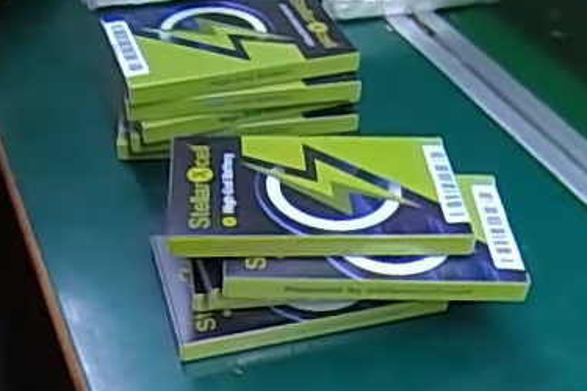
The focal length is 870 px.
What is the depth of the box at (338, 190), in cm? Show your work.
Opposite edges: (167, 195), (463, 195)
Physical size ≈ 13.9 cm
Apparent size = 463 − 167 = 296 px
Distance from the camera = focal length × physical size ÷ apparent size = 870 × 13.9 ÷ 296 = 40.9 cm
